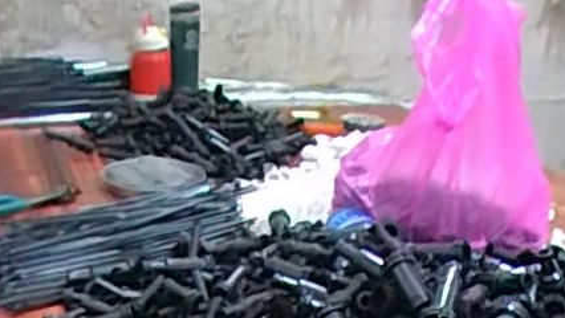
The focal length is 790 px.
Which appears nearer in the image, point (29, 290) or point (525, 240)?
point (29, 290)

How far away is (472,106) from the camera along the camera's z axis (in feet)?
2.562

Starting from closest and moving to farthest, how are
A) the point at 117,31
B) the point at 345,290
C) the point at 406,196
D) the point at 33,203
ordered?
the point at 345,290
the point at 406,196
the point at 33,203
the point at 117,31

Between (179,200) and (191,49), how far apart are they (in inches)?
33.87

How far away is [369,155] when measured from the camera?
85.2cm

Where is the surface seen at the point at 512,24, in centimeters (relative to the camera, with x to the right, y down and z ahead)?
(24.4, -14.2, 85.7)

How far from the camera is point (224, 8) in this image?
5.911 ft

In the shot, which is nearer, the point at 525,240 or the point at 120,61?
the point at 525,240

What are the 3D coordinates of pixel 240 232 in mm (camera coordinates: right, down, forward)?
(-44, 77, 828)

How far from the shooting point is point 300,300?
2.056 ft

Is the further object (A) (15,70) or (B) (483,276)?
(A) (15,70)

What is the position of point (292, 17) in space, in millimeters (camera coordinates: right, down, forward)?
(24, -341, 1943)

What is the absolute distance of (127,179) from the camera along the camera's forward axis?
1.053 metres

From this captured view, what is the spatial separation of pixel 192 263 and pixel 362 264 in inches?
6.81

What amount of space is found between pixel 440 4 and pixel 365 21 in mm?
1084

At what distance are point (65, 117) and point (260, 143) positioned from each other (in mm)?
388

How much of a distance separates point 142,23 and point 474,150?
1030 mm

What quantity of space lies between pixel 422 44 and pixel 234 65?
1.164m

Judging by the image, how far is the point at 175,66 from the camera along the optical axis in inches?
72.59

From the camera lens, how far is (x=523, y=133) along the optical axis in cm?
84.6

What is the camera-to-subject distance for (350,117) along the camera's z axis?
4.887ft

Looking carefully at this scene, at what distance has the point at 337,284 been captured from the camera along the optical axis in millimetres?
631

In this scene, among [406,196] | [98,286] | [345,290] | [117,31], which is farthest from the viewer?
[117,31]
